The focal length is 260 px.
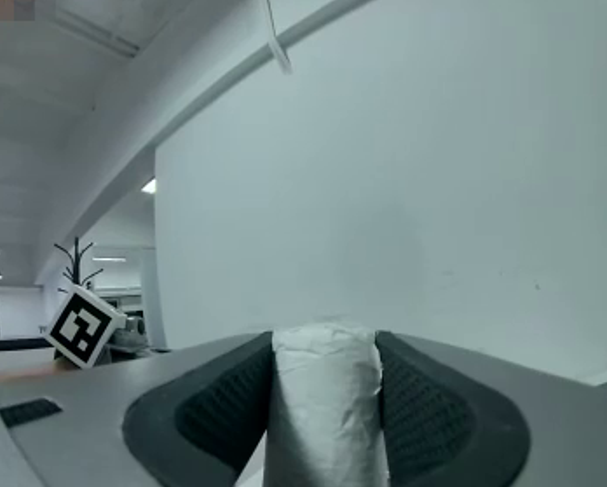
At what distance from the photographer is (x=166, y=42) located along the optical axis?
5.150ft

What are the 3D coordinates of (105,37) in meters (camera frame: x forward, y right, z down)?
(1.614, -1.813, -1.722)

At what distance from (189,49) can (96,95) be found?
7.228 feet

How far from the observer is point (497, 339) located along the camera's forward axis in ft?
1.787

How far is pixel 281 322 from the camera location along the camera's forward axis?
911 mm

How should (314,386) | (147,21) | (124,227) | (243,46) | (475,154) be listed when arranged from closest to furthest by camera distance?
(314,386) → (475,154) → (243,46) → (147,21) → (124,227)

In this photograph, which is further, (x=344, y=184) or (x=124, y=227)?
(x=124, y=227)

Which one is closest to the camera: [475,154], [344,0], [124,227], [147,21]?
[475,154]

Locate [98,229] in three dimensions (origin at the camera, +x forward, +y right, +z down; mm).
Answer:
(4226, -3747, -149)

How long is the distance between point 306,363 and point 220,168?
1.164m

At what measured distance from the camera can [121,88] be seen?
2.009m

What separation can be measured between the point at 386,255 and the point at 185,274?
37.93 inches

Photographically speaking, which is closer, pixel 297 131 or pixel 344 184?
pixel 344 184

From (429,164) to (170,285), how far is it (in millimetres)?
1315

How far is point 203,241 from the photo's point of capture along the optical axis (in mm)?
1172

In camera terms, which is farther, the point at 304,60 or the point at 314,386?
the point at 304,60

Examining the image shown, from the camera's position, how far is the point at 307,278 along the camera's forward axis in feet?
2.815

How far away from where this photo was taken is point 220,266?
3.593 feet

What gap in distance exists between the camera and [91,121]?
2528mm

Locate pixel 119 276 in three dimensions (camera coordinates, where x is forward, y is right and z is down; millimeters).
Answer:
(4928, -3768, 764)

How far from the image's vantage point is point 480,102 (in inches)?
22.16

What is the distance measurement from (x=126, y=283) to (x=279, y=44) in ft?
18.805

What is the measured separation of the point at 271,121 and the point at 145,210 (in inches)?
170.76
